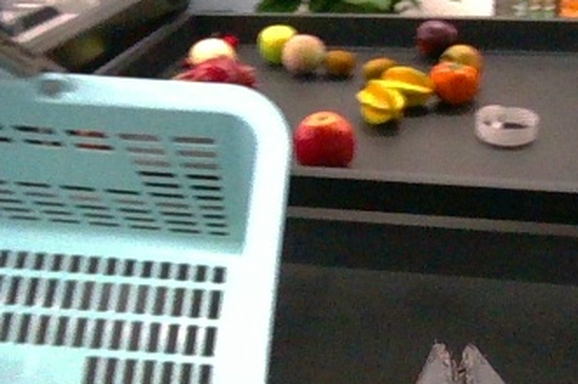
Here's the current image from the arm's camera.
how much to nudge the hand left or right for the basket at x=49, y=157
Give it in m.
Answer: 0.210 left
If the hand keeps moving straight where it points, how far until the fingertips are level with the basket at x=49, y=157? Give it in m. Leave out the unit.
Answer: 0.302
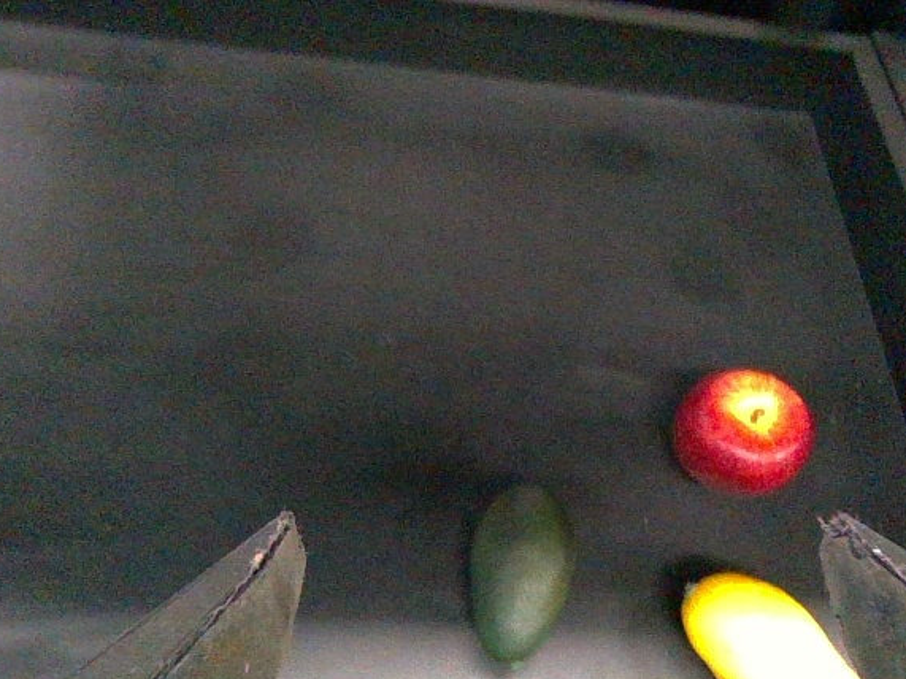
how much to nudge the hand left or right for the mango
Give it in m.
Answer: 0.135 right
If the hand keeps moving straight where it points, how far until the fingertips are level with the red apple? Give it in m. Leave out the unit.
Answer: 0.225
